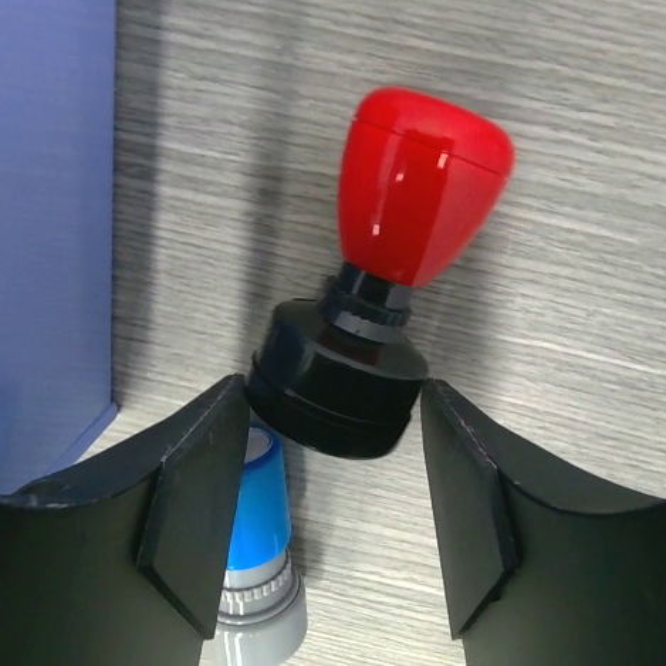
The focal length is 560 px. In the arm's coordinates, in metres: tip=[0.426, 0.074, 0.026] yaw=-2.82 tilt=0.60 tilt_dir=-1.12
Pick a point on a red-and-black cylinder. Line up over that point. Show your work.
Red-and-black cylinder: at (384, 311)
Spot straight below the gripper: (332, 391)
Offset right in the image ≈ 0.013 m
Offset up in the image ≈ 0.026 m
Image right, in the arm's axes = (cos(yaw), sin(yaw)) = (cos(-2.82), sin(-2.82)) = (-0.949, -0.316)
Image up, in the arm's axes = (-sin(yaw), cos(yaw)) = (0.316, -0.949)
Move = offset right · image right + offset up · image up = 0.013 · (-0.949, -0.316) + 0.026 · (0.316, -0.949) = (-0.004, -0.029) m
Goal = tip + move = (0.426, 0.074) + (-0.004, -0.029) = (0.422, 0.045) m
Distance to move = √((-0.004)² + (-0.029)²) = 0.029 m
Lined up to begin with (within 0.02 m)? 0.029 ≥ 0.02, so no
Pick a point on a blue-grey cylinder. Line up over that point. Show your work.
Blue-grey cylinder: at (253, 553)
Spot straight below the gripper: (332, 391)
Offset right in the image ≈ -0.019 m
Offset up in the image ≈ -0.039 m
Image right, in the arm's axes = (cos(yaw), sin(yaw)) = (cos(-2.82), sin(-2.82)) = (-0.949, -0.316)
Image up, in the arm's axes = (-sin(yaw), cos(yaw)) = (0.316, -0.949)
Move = offset right · image right + offset up · image up = -0.019 · (-0.949, -0.316) + (-0.039) · (0.316, -0.949) = (0.006, 0.043) m
Goal = tip + move = (0.426, 0.074) + (0.006, 0.043) = (0.432, 0.117) m
Distance to move = √(0.006² + 0.043²) = 0.043 m
Lined up to begin with (within 0.02 m)? 0.043 ≥ 0.02, so no
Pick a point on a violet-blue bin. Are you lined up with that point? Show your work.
Violet-blue bin: at (14, 198)
Spot straight below the gripper: (332, 391)
Offset right in the image ≈ -0.055 m
Offset up in the image ≈ 0.053 m
Image right, in the arm's axes = (cos(yaw), sin(yaw)) = (cos(-2.82), sin(-2.82)) = (-0.949, -0.316)
Image up, in the arm's axes = (-sin(yaw), cos(yaw)) = (0.316, -0.949)
Move = offset right · image right + offset up · image up = -0.055 · (-0.949, -0.316) + 0.053 · (0.316, -0.949) = (0.069, -0.033) m
Goal = tip + move = (0.426, 0.074) + (0.069, -0.033) = (0.495, 0.041) m
Distance to move = √(0.069² + (-0.033)²) = 0.076 m
Lined up (within 0.02 m)? 0.076 ≥ 0.02, so no
